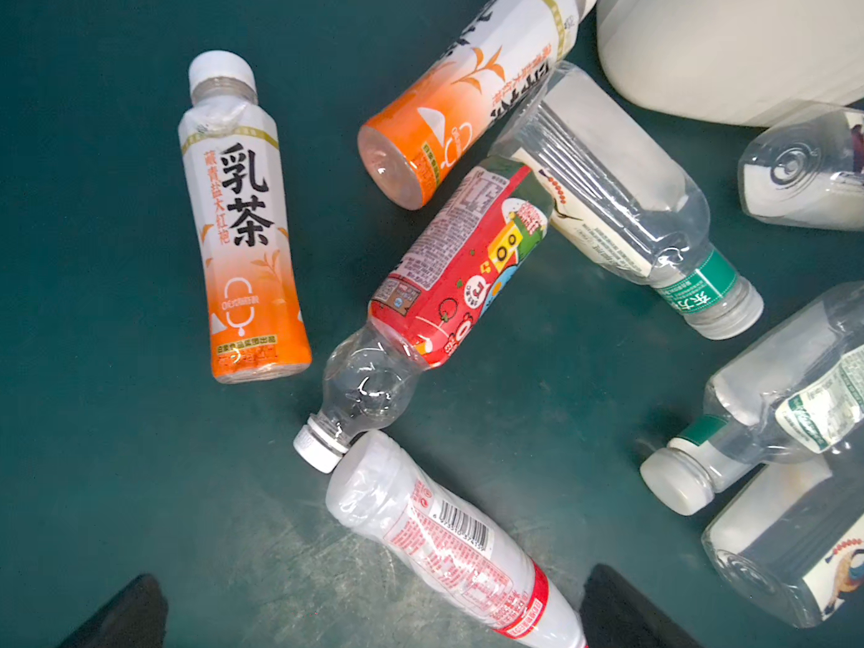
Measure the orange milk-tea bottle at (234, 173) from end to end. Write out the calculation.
Physical span ≈ 18.8 cm
Edge pixels: (217, 50), (264, 379)
Apparent span = √((264 - 217)² + (379 - 50)²) = 332 px
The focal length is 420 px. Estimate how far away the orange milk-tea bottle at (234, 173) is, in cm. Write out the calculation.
Distance = focal length × physical span / apparent span = 420 × 18.8 / 332 = 23.8 cm
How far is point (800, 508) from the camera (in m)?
0.278
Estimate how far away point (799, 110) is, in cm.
28.9
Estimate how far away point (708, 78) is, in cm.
27.0
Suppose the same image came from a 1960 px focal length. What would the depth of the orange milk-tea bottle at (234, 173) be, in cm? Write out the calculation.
Distance = focal length × physical span / apparent span = 1960 × 18.8 / 332 = 111.0 cm
